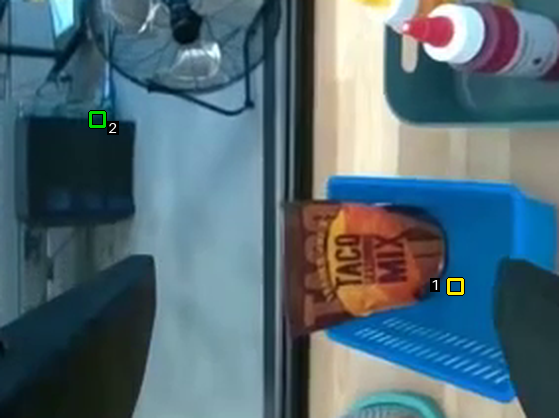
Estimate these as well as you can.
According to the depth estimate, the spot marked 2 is 287.6cm from the camera.
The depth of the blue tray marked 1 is 43.0cm.
